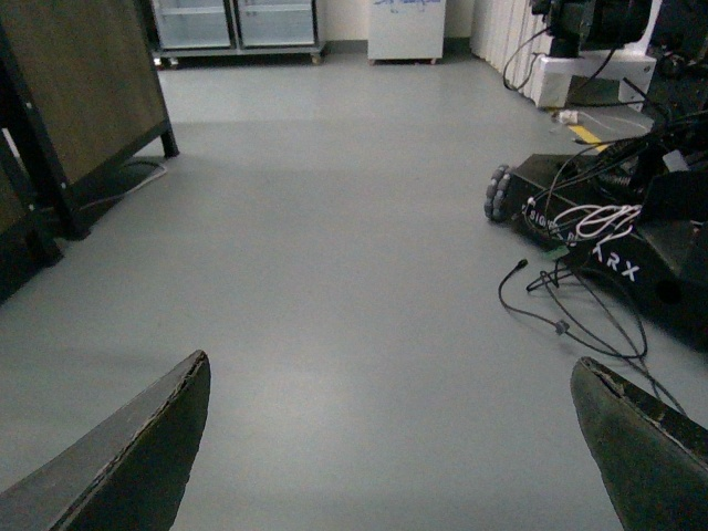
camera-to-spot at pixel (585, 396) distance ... 4 inches
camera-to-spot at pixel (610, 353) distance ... 30 inches
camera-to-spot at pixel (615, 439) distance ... 3 inches
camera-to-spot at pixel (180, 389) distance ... 3 inches
